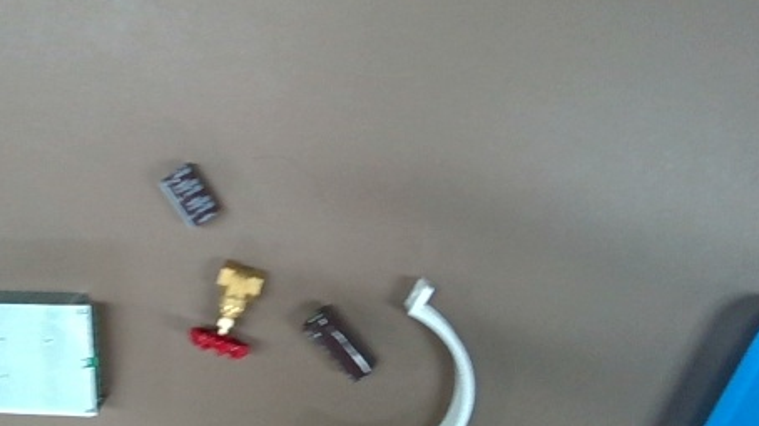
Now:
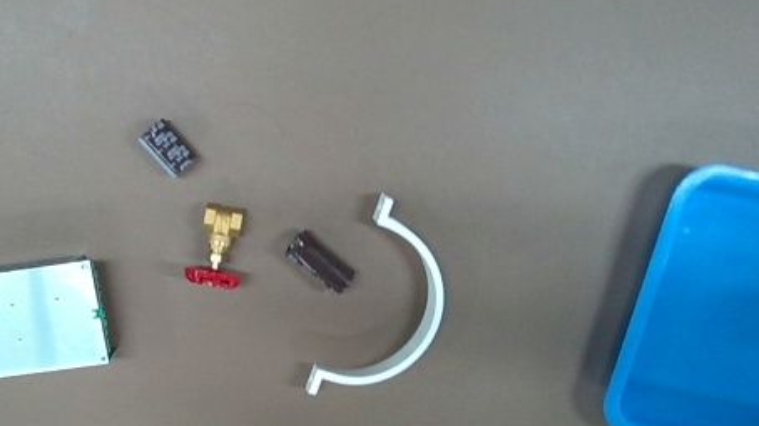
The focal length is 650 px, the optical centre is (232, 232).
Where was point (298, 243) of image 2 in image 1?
[319, 319]
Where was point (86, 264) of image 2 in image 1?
[84, 309]
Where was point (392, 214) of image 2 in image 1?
[428, 303]
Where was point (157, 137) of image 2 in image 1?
[180, 183]
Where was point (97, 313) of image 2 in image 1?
[90, 361]
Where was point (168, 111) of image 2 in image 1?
[196, 154]
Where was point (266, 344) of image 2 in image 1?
[268, 420]
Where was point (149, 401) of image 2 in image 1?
out of view
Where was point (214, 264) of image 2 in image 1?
[224, 329]
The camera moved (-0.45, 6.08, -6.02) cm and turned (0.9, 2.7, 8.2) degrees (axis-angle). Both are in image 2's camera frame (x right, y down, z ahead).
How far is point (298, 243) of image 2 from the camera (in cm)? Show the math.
Match in image 1: (319, 319)
Lens distortion: small
With the camera's turn undone = (319, 319) rotated by (-0.9, -2.7, -8.2) degrees = (300, 318)
Shift in y = 318 - 243 = 75 px
Pixels from centre = 318 - 232 = 86 px
Depth = (focal length · move down - pixels from centre · move ahead) / shift = (650 · 6.08 - 86 · (-6.02)) / 75 = (3952 - (-517.72)) / 75 = 4469.72 / 75 = 59.6 cm
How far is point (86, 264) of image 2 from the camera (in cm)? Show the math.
Match in image 1: (84, 309)
Lens distortion: small
With the camera's turn undone = (84, 309) rotated by (-0.9, -2.7, -8.2) degrees = (65, 343)
Shift in y = 343 - 264 = 79 px
Pixels from centre = 343 - 232 = 111 px
Depth = (focal length · move down - pixels from centre · move ahead) / shift = (650 · 6.08 - 111 · (-6.02)) / 79 = (3952 - (-668.22)) / 79 = 4620.22 / 79 = 58.5 cm
